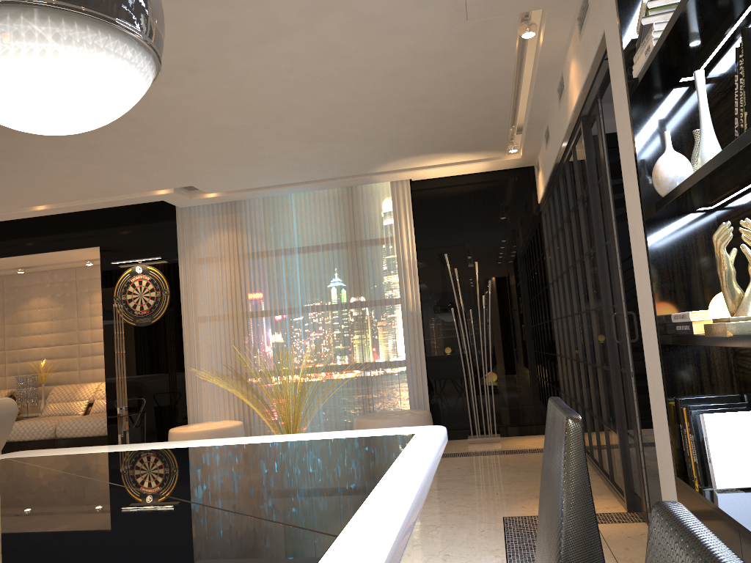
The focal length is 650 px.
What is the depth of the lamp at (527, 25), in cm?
372.3
